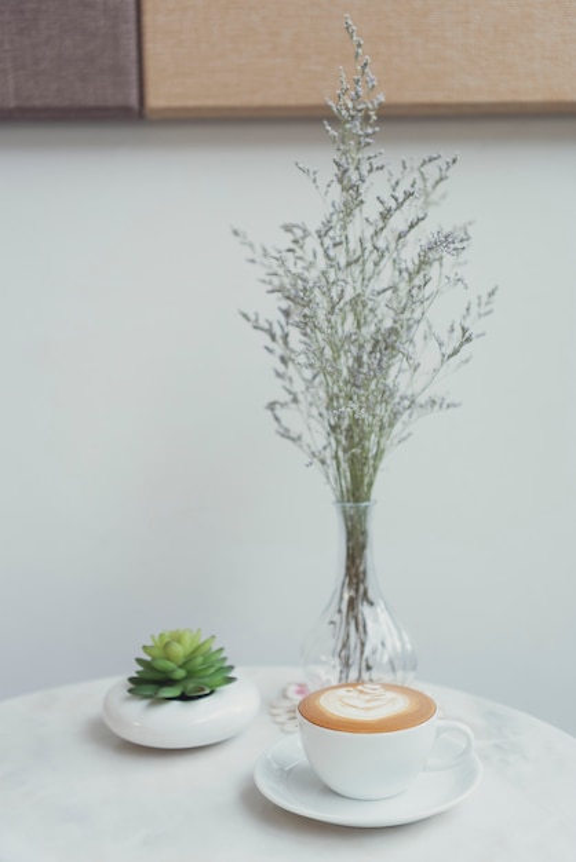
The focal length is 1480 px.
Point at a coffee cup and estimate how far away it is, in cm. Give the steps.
Position in the image: (375, 737)
Opposite edges: (299, 733), (473, 744)
Apparent size = √((473 − 299)² + (744 − 733)²) = 174 px
Actual size ≈ 11.9 cm
Depth = focal length × actual size / apparent size = 1480 × 11.9 / 174 = 101.2 cm
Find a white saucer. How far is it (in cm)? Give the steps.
Position in the image: (342, 811)
Opposite edges: (256, 784), (466, 795)
Apparent size = √((466 − 256)² + (795 − 784)²) = 210 px
Actual size ≈ 14.6 cm
Depth = focal length × actual size / apparent size = 1480 × 14.6 / 210 = 102.9 cm
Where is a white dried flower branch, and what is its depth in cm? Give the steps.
Position in the image: (363, 299)
Opposite edges: (346, 497), (350, 22)
Apparent size = √((350 − 346)² + (497 − 22)²) = 475 px
Actual size ≈ 39.7 cm
Depth = focal length × actual size / apparent size = 1480 × 39.7 / 475 = 123.7 cm
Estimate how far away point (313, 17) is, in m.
1.388
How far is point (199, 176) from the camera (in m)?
1.446
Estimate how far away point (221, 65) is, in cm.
139.6
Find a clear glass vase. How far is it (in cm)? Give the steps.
Position in the image: (357, 617)
Opposite edges: (354, 503), (358, 680)
Apparent size = √((358 − 354)² + (680 − 503)²) = 177 px
Actual size ≈ 14.9 cm
Depth = focal length × actual size / apparent size = 1480 × 14.9 / 177 = 124.6 cm
